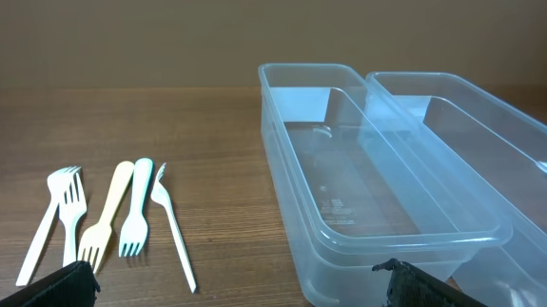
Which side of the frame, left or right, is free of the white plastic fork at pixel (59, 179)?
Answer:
Right
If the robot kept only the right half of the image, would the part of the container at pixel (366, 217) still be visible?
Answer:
Yes
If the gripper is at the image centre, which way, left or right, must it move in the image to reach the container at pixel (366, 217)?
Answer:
Right
